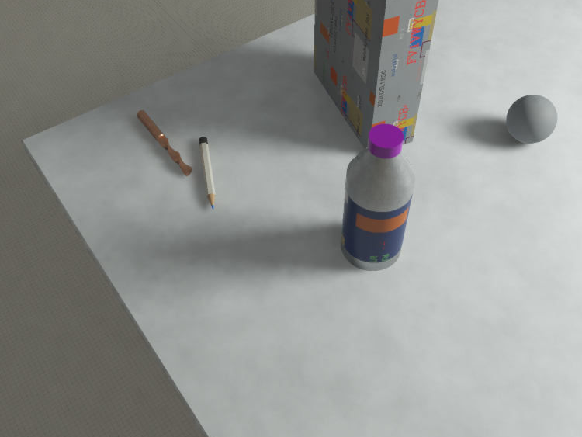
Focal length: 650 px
Camera-to-bottle at <377, 201> range?
Answer:
That's 577 mm.
Say the depth of the ball at <531, 119>.
Answer:
732 mm, roughly.
Quick one: the spot at <382, 199> or the pencil at <207, 170>, which is farther out from the camera?
Answer:
The pencil at <207, 170> is the farther one.
Along the viewing direction, how far away is the spot at <393, 102>?
Answer:
Close to 711 mm.
